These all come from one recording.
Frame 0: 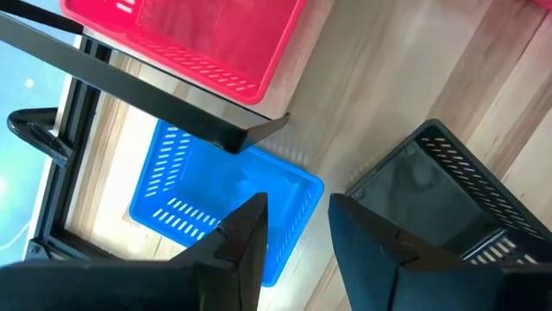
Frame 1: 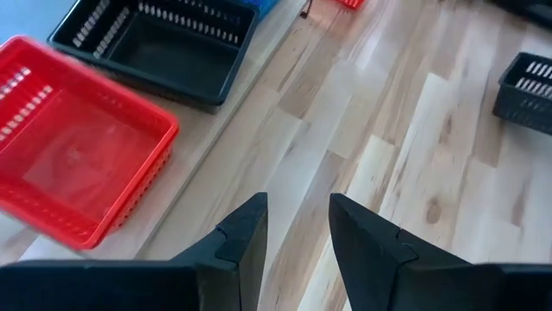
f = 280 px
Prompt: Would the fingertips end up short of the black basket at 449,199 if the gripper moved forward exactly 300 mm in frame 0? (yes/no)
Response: No

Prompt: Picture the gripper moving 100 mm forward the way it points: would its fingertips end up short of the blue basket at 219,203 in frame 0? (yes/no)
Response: Yes

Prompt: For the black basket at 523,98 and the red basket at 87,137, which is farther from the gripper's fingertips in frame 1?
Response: The black basket

